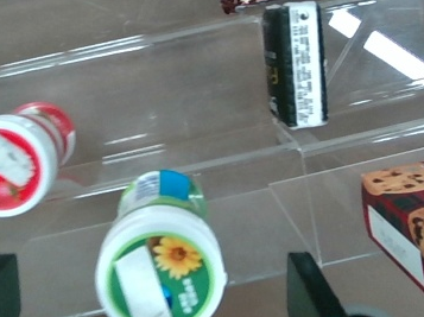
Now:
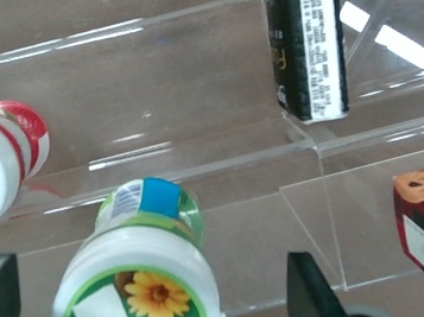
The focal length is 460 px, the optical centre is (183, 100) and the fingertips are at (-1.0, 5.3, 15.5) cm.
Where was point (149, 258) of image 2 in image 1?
[171, 227]
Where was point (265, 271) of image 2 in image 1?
[255, 249]
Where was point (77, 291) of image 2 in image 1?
[118, 251]
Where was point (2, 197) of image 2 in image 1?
[45, 182]
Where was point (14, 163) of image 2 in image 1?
[54, 155]
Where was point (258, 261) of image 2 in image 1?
[250, 241]
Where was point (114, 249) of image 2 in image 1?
[145, 221]
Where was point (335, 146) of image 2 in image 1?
[316, 148]
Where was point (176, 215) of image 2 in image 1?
[187, 199]
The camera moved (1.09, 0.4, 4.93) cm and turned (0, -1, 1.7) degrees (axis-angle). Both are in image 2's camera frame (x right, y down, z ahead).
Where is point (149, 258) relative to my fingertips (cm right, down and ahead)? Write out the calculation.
In image 1: (171, 227)
Lens distortion: small
With the camera's turn undone = (171, 227) rotated by (0, 1, -1.7) degrees = (183, 227)
Disparity in x = 183 - 149 = 34 px
Pixels from centre = 183 - 183 = 0 px
Depth = (focal length · move right - pixels from centre · move ahead) / disparity = (460 · 1.09 - 0 · 4.93) / 34 = (501.4 - 0) / 34 = 501.4 / 34 = 14.7 cm
Right of the camera = (x - centre x) · depth / focal length = (149 - 183) · 14.7 / 460 = -1.1 cm
Down from the camera = (y - centre y) · depth / focal length = (258 - 100) · 14.7 / 460 = 5.0 cm
Offset = (right, down, depth) - fingertips = (-1.1, 5.0, 14.7) - (-1.0, 5.3, 15.5) = (-0.1, -0.3, -0.8) cm
Would closing now pinch that exact spot? yes
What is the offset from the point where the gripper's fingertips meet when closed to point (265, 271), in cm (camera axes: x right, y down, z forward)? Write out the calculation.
In image 1: (255, 249)
Lens distortion: small
With the camera's turn undone = (255, 249) rotated by (0, 1, -1.7) degrees = (268, 247)
Disparity in y = 247 - 271 = -24 px
Pixels from centre = 247 - 100 = 147 px
Depth = (focal length · move down - pixels from centre · move ahead) / disparity = (460 · 0.4 - 147 · 4.93) / (-24) = (184 - 724.71) / (-24) = -540.71 / (-24) = 22.5 cm
Right of the camera = (x - centre x) · depth / focal length = (265 - 183) · 22.5 / 460 = 4.0 cm
Down from the camera = (y - centre y) · depth / focal length = (271 - 100) · 22.5 / 460 = 8.4 cm
Offset = (right, down, depth) - fingertips = (4.0, 8.4, 22.5) - (-1.0, 5.3, 15.5) = (5.0, 3.1, 7.0) cm
Would closing now pinch that exact spot? no
